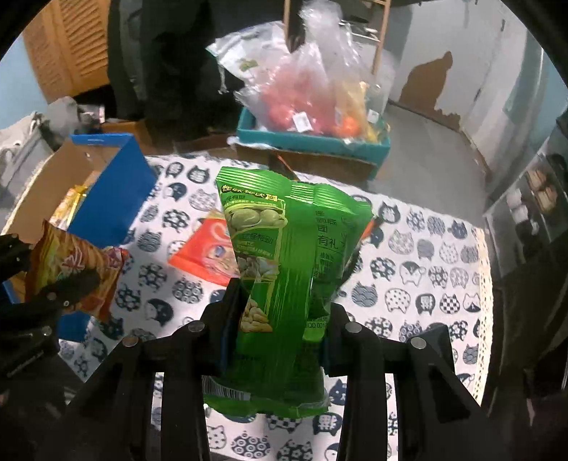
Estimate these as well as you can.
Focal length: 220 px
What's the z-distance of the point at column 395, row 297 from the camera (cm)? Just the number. 27.5
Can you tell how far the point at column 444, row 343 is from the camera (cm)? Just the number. 22.6
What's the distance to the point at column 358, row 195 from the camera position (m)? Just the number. 0.325
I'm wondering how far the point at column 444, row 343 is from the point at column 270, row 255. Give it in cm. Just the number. 31.3
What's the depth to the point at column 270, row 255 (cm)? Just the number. 8.6
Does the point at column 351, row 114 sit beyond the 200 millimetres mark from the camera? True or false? true
